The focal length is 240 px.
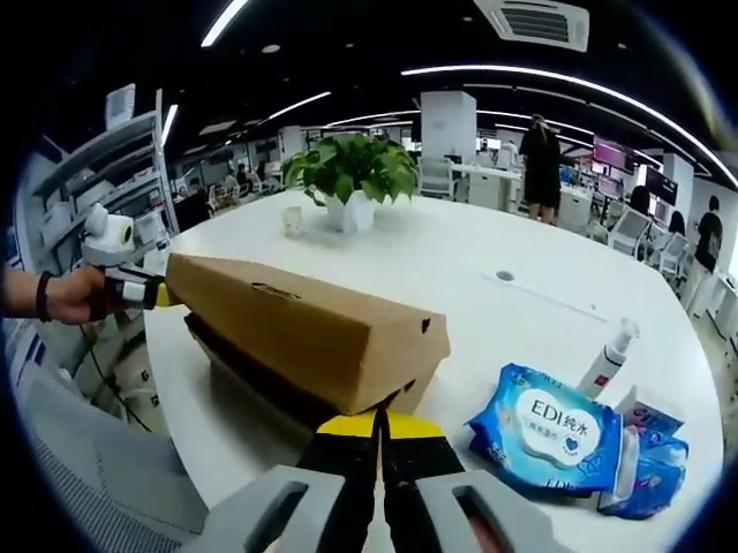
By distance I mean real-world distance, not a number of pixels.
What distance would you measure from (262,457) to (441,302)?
13.71 inches

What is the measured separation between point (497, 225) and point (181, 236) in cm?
153.7

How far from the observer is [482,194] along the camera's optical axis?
2.736m

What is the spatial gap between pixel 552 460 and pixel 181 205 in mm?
2902

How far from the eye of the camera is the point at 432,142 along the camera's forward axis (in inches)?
178.47

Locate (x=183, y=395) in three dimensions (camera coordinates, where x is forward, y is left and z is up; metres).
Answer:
(0.244, 0.281, -0.143)

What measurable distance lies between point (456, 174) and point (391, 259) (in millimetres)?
3084

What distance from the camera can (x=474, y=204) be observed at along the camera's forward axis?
9.409 ft

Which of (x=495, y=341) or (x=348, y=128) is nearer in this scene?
(x=495, y=341)

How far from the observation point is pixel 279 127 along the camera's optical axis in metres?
4.811

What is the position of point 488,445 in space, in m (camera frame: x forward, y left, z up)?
(0.167, -0.093, -0.128)

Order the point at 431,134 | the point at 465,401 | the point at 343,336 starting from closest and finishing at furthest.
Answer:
the point at 343,336, the point at 465,401, the point at 431,134

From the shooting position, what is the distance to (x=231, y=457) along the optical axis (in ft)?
0.607

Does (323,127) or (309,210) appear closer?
(309,210)

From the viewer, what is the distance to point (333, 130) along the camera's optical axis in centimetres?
523.0

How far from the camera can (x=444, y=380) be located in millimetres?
275

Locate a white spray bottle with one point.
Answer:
(608, 357)

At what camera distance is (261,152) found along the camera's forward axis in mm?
4874
